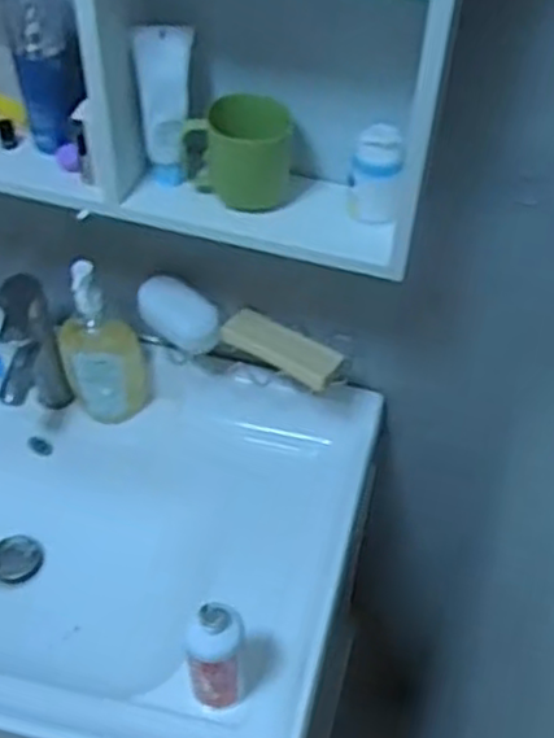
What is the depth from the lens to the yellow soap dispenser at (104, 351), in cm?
100.1
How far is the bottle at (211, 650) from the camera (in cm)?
80.7
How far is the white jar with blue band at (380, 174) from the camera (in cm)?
74.2
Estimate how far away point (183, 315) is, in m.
0.938
